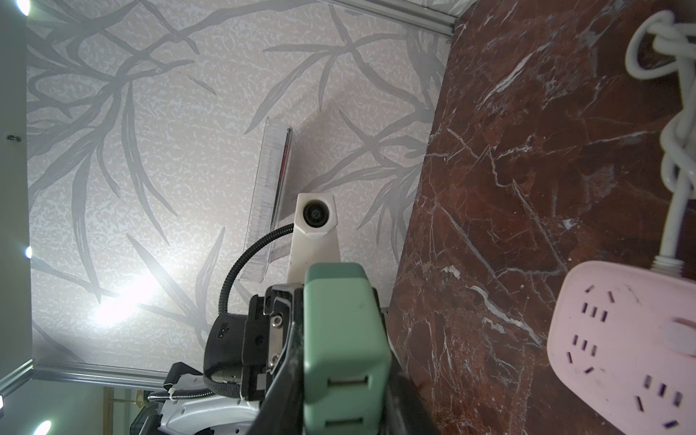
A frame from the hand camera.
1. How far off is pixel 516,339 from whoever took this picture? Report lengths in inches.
10.8
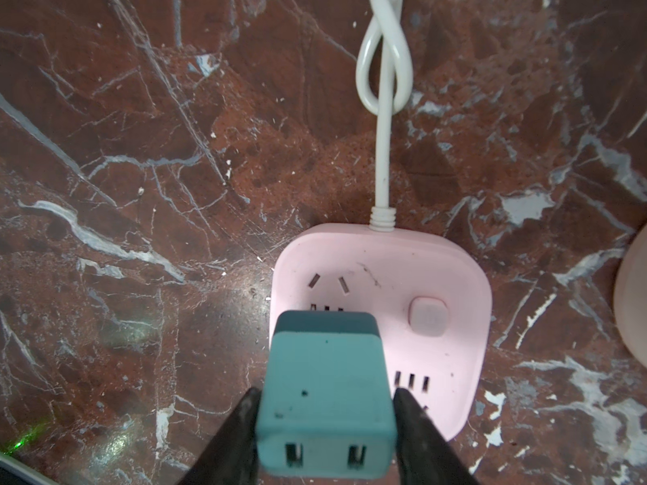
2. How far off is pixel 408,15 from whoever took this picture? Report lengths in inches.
4.9
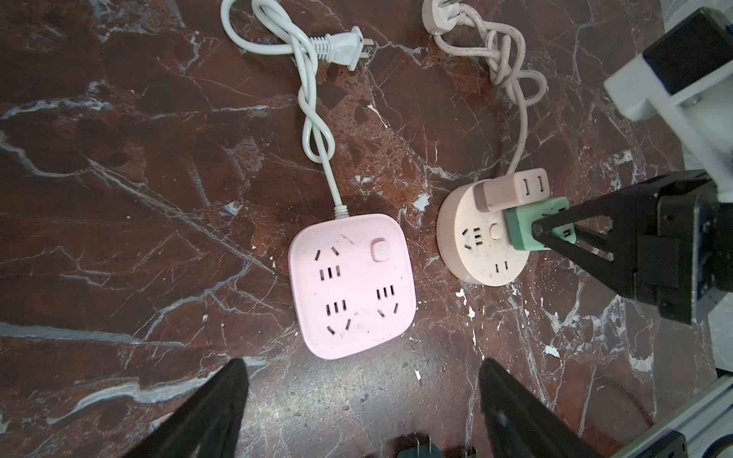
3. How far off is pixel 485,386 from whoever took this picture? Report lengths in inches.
3.6
